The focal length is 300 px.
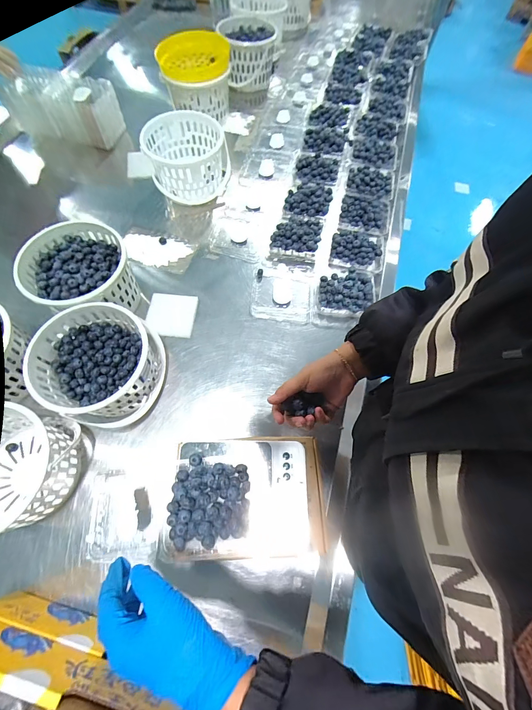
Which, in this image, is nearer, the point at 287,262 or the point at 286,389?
the point at 286,389

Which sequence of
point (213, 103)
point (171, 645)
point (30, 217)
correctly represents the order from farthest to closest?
point (30, 217), point (213, 103), point (171, 645)

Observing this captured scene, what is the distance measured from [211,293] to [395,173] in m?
0.603

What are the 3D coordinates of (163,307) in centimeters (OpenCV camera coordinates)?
(-21.1, -9.7, 61.7)

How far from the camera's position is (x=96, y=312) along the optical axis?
1.627 ft

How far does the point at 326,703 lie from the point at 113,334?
1.710 feet

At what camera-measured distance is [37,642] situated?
333 mm

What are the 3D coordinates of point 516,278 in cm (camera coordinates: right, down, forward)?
(15.5, -4.8, 18.5)

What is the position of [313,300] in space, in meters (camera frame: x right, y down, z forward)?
(0.098, -0.112, 0.611)

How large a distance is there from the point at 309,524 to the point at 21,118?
1.274 metres

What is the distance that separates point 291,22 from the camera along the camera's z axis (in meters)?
1.234

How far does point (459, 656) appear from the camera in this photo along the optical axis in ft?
0.486

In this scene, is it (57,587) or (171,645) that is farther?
(57,587)

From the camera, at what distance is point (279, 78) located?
0.994m

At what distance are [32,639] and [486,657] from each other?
1.485 feet

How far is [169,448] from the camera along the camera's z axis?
525 millimetres

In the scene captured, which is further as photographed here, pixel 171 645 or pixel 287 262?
pixel 287 262

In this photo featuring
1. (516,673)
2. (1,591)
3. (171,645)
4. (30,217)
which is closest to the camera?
(516,673)

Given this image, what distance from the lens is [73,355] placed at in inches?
19.87

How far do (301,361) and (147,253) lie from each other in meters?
0.431

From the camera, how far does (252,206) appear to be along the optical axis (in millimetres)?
739

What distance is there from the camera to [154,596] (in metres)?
0.261

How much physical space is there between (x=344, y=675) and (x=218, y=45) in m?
1.171
